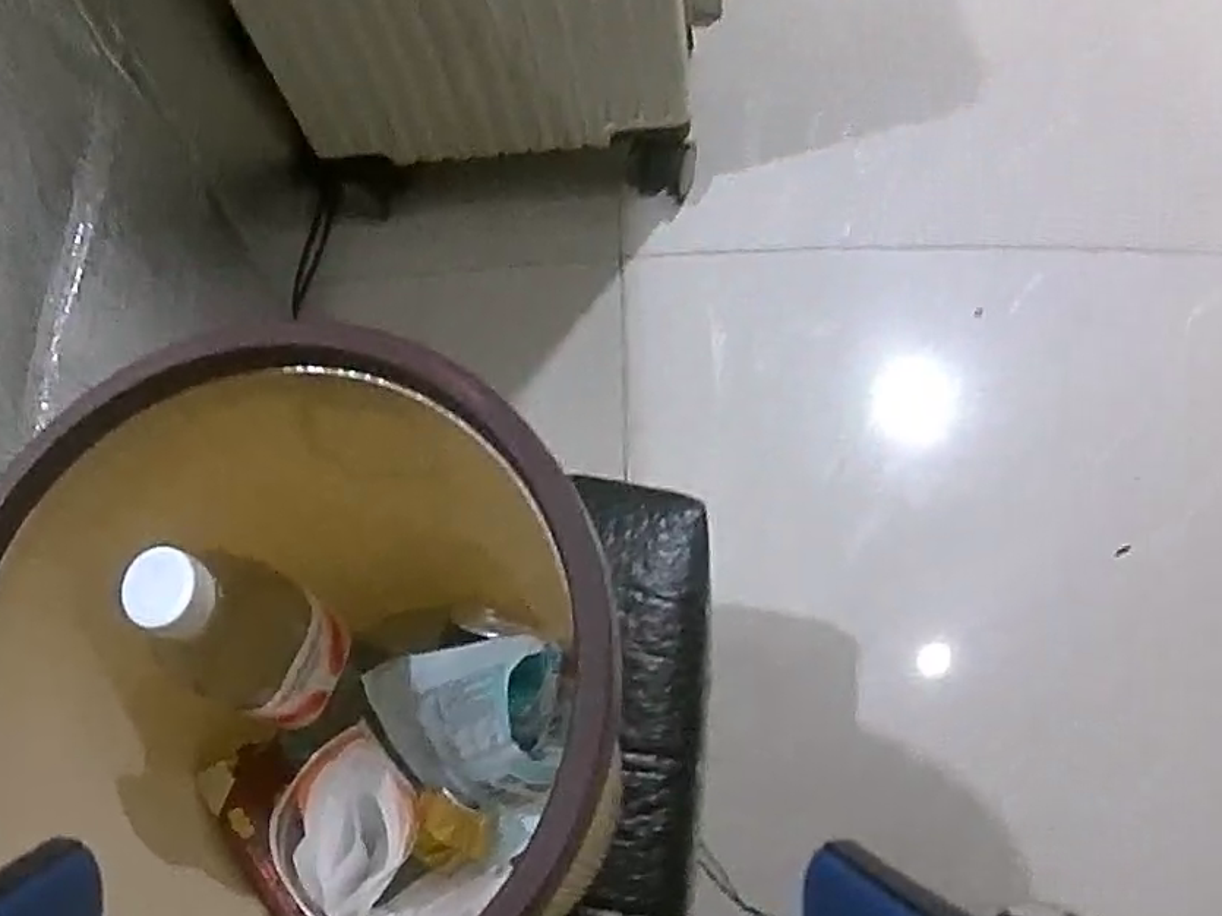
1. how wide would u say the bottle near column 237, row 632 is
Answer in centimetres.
6 cm
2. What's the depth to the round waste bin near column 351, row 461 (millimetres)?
421 mm
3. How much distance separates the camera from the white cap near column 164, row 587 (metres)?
0.39 m
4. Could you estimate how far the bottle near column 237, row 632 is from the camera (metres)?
0.41 m
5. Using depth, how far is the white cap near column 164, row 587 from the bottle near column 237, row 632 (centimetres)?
4 cm
